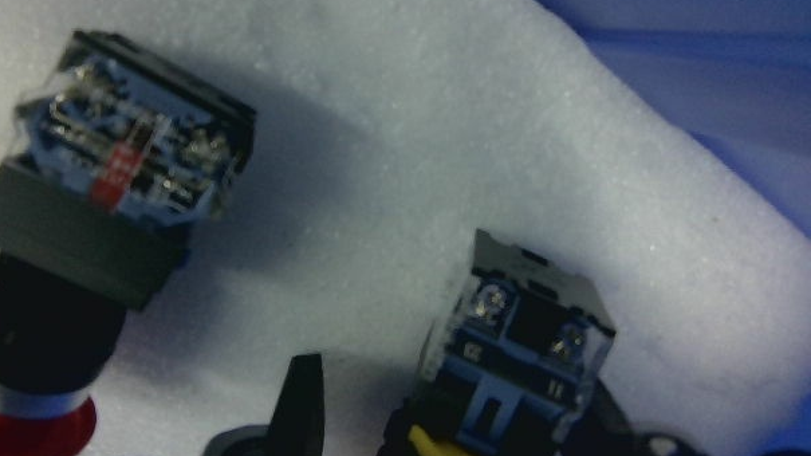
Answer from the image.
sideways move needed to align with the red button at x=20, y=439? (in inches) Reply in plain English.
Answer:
To be in line with the red button at x=20, y=439, the fingertips should slide 3.1 in left.
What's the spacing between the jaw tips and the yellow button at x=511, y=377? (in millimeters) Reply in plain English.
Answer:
Distance from the claw tips to the yellow button at x=511, y=377 is estimated at 42 mm.
